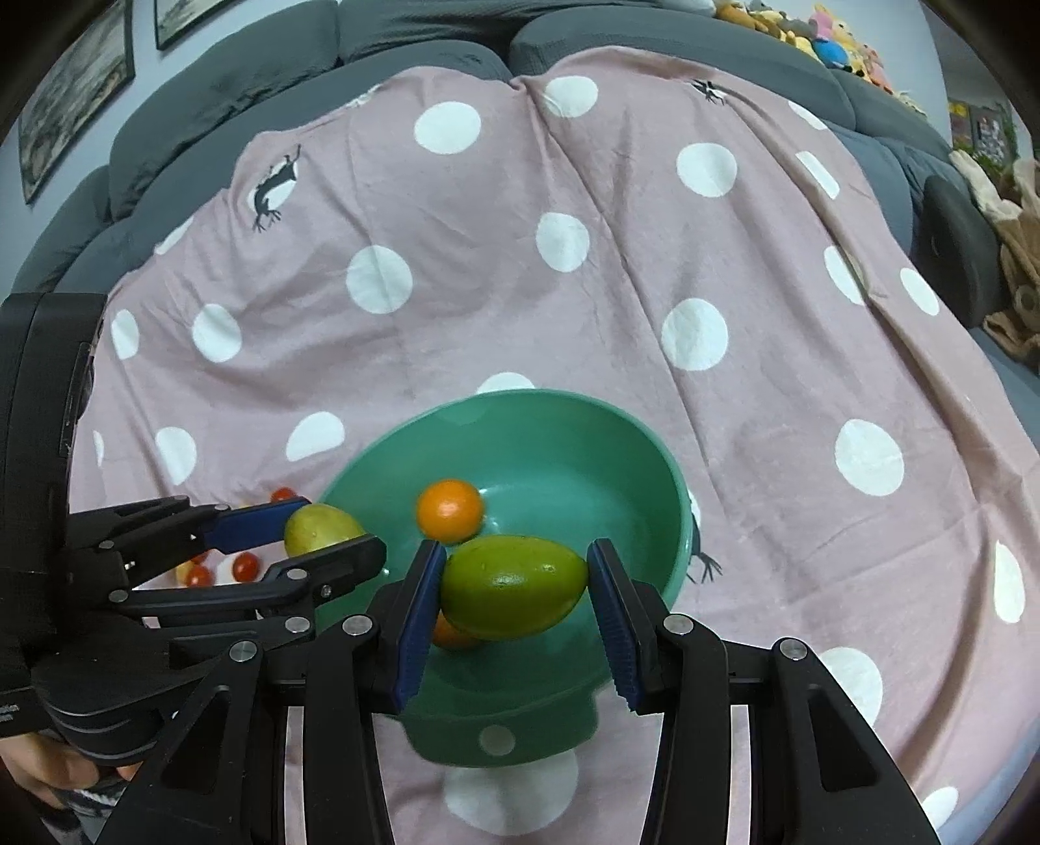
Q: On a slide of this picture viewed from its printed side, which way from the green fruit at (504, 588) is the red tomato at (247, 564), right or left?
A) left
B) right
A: A)
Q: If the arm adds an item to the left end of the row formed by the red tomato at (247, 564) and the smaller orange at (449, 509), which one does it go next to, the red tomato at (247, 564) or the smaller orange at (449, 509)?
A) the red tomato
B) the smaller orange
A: A)
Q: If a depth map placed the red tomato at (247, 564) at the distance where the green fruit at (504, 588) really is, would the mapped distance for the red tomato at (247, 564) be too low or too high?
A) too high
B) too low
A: B)
